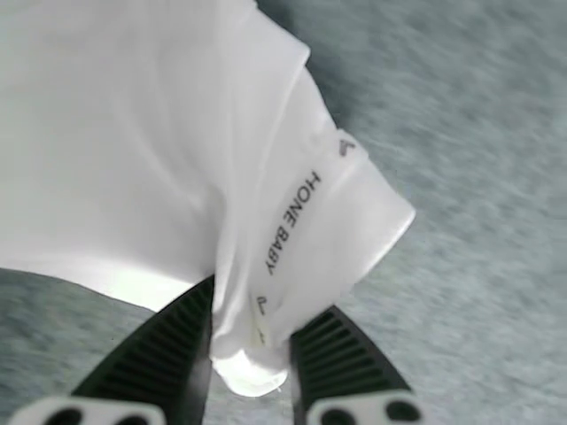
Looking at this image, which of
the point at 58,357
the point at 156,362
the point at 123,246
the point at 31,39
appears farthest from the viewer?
the point at 58,357

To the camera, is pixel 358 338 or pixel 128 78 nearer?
pixel 358 338

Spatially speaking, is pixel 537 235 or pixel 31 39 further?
pixel 537 235

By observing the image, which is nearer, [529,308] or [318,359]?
[318,359]

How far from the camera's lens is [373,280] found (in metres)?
0.150

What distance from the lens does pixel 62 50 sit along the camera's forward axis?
11.2 centimetres

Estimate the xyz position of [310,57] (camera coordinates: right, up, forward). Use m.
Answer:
(0.009, 0.043, 0.117)

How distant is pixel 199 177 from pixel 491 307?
12.0 centimetres

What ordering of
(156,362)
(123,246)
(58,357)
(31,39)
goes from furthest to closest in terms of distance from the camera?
(58,357) → (123,246) → (31,39) → (156,362)

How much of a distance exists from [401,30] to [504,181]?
60 mm

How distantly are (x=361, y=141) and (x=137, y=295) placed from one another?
9.6cm

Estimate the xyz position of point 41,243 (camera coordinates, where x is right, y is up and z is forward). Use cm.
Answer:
(-8.0, -1.2, 13.6)

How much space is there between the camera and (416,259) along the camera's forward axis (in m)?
0.146

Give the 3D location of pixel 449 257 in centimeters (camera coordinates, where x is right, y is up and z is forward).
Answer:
(6.2, -1.8, 14.6)

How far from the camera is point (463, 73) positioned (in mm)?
118

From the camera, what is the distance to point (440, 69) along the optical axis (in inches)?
4.64

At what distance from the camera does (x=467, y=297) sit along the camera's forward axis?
6.02 inches

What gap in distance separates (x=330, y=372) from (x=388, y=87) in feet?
0.268

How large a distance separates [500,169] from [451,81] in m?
0.034

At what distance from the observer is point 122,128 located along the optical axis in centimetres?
12.4

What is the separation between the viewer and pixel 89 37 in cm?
11.0

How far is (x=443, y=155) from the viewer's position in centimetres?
12.9

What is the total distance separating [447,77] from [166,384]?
110 millimetres
